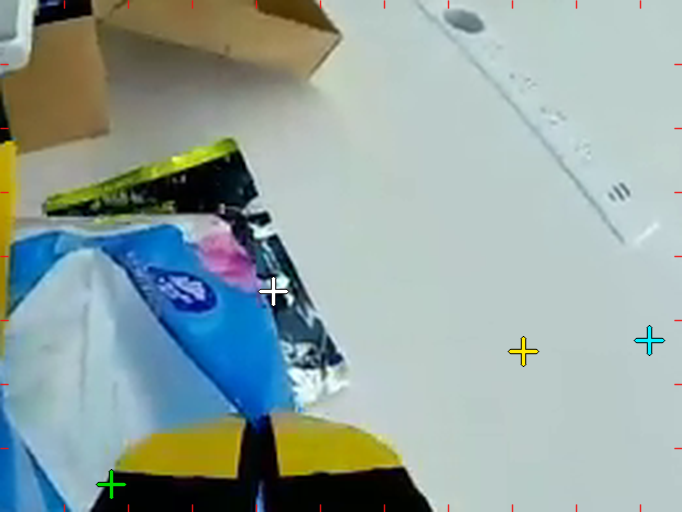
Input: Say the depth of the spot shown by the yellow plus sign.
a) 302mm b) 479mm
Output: a
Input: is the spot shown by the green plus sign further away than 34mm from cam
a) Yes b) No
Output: a
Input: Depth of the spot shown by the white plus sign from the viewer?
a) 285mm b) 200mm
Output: a
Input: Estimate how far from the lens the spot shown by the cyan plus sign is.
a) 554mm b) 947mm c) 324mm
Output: c
